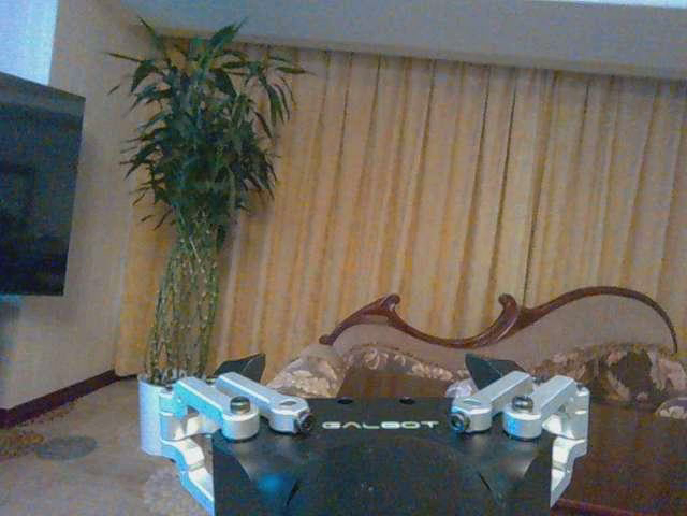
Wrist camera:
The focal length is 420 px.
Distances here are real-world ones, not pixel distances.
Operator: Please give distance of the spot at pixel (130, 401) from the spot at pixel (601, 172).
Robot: 3.18m.
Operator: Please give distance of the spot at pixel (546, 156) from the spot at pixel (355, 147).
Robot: 1.18m.
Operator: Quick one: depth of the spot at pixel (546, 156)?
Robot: 2.59m.
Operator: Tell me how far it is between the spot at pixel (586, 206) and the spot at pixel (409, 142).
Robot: 1.15m.
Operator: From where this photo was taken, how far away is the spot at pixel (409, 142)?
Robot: 2.66m.
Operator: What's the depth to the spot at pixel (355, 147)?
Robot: 2.70m.
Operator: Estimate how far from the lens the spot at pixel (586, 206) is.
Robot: 2.57m.
